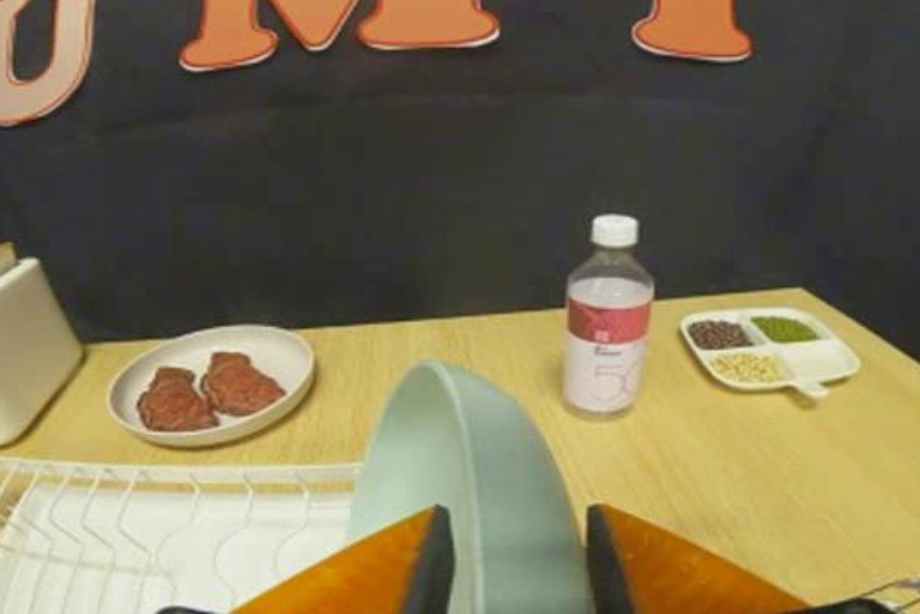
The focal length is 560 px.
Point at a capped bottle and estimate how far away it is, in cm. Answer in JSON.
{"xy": [607, 318], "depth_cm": 36.5}
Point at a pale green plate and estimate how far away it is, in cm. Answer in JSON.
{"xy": [488, 539], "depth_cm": 11.1}
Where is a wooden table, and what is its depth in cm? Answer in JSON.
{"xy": [898, 486], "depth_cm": 31.1}
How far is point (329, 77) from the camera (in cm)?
49.8
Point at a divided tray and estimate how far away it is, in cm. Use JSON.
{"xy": [770, 348], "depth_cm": 48.1}
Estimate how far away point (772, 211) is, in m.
0.611
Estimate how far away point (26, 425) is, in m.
0.368
